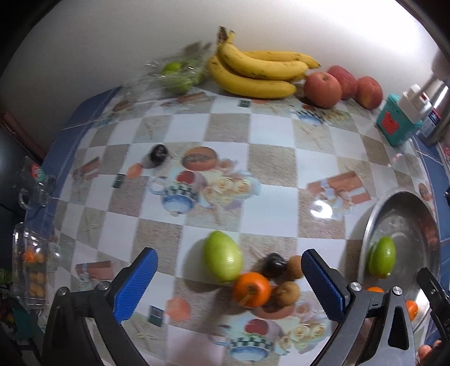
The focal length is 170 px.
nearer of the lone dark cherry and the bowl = bowl
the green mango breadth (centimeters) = 4.9
